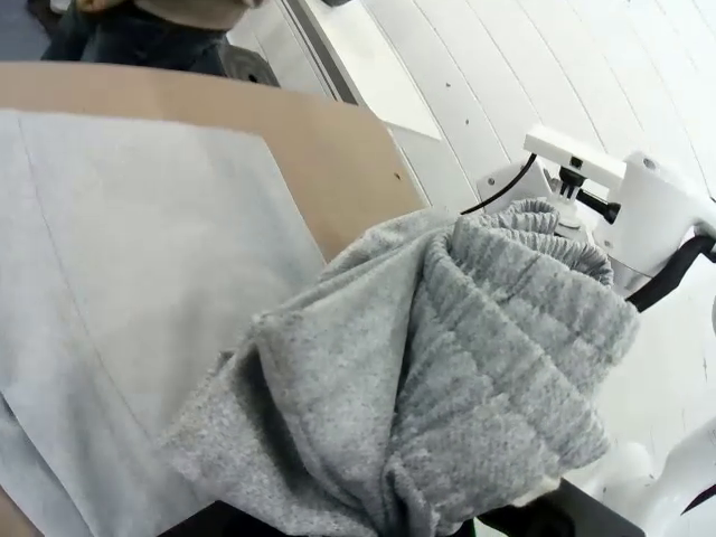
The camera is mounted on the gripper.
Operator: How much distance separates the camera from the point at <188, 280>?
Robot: 0.241 metres
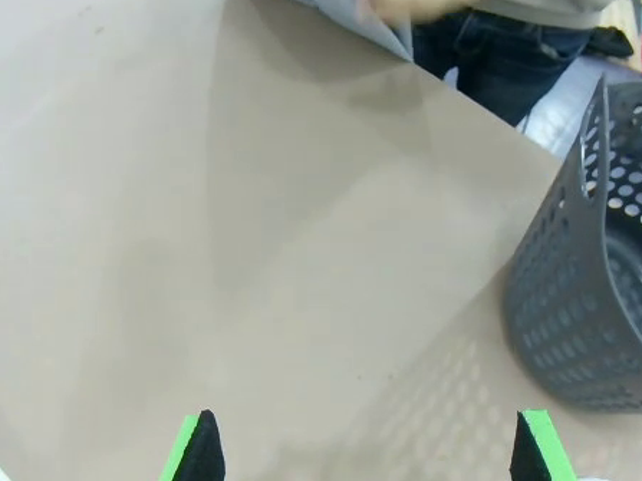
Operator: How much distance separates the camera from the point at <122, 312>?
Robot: 0.438 metres
